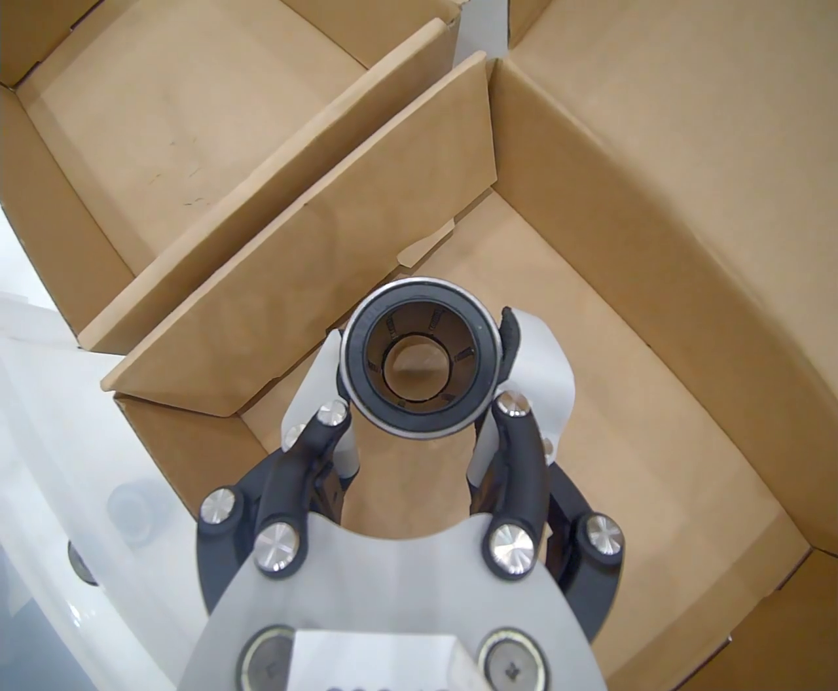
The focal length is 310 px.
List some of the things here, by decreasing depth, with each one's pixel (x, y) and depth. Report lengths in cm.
1. brown cardboard box: [145, 143], 20.3 cm
2. brown cardboard box: [650, 181], 10.4 cm

